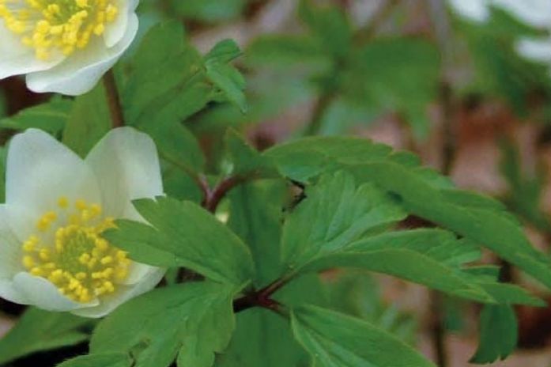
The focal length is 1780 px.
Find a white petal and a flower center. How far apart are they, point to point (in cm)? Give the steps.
White petal: pixel (83, 66), depth ~ 25.4 cm
Flower center: pixel (76, 252), depth ~ 26.0 cm
Difference in the image plane ~ 2.6 cm
Depth difference = 26.0 - 25.4 = 0.6 cm
Total distance = sqrt(difference in the image plane**2 + depth difference**2) = sqrt(2.6**2 + 0.6**2) = 2.7 cm
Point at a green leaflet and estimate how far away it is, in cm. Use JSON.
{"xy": [420, 198], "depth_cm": 25.4}
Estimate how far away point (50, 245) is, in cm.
26.2
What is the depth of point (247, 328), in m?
0.284
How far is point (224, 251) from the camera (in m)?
0.249
